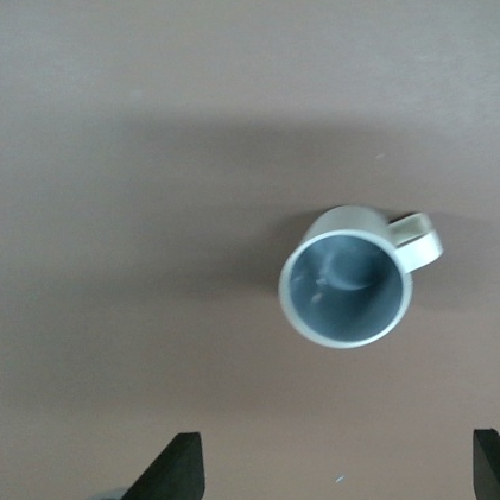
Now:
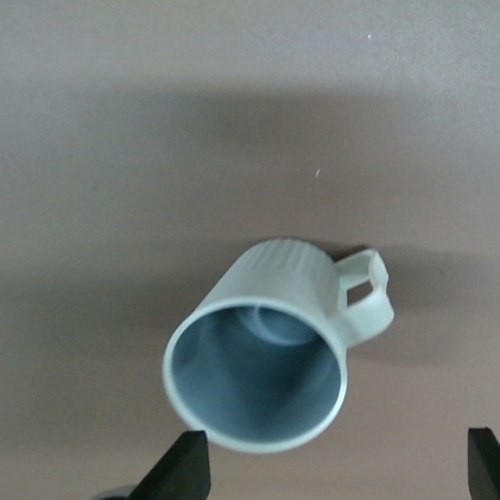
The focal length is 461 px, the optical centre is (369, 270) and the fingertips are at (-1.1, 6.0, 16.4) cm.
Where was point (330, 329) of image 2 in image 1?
[397, 256]
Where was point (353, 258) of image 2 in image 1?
[405, 219]
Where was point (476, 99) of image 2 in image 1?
[498, 104]
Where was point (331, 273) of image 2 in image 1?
[389, 230]
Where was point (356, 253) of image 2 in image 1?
[408, 216]
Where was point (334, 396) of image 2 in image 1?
[395, 311]
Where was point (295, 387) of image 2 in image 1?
[365, 309]
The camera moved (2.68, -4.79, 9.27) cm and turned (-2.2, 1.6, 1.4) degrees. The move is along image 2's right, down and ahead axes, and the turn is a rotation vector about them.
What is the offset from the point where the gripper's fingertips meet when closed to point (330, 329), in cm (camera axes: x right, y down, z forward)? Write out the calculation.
Match in image 1: (397, 256)
Lens distortion: small
Corrected for the turn = (397, 256) rotated by (2.2, -1.6, -1.4) degrees = (384, 238)
Parallax in y = 238 − 329 = -91 px
Pixels from centre = 238 − 270 = -32 px
Depth = (focal length × move down − pixels from centre × move ahead) / parallax = (461 × (-4.79) − (-32) × 9.27) / (-91) = (-2208.19 − (-296.64)) / (-91) = -1911.55 / (-91) = 21.0 cm
Right of the camera = (x − centre x) × depth / focal length = (330 − 369) × 21.0 / 461 = -1.8 cm
Down from the camera = (y − centre y) × depth / focal length = (329 − 270) × 21.0 / 461 = 2.7 cm
From the fingertips = (right, down, depth) − fingertips = (-1.8, 2.7, 21.0) − (-1.1, 6.0, 16.4) = (-0.7, -3.3, 4.6) cm
Would the fingertips close on that exact spot? no
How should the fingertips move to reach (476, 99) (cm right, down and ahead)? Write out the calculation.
Match in image 1: (498, 104)
Lens distortion: small, but the parallax is too slight for a reliable depth
Depth by eye ≈ 25.4 cm
Right of the camera = (x − centre x) × depth / focal length = (476 − 369) × 25.4 / 461 = 5.9 cm
Down from the camera = (y − centre y) × depth / focal length = (99 − 270) × 25.4 / 461 = -9.4 cm
From the fingertips = (right, down, depth) − fingertips = (5.9, -9.4, 25.4) − (-1.1, 6.0, 16.4) = (7.0, -15.4, 9.0) cm
Would the fingertips close on that exact spot? no
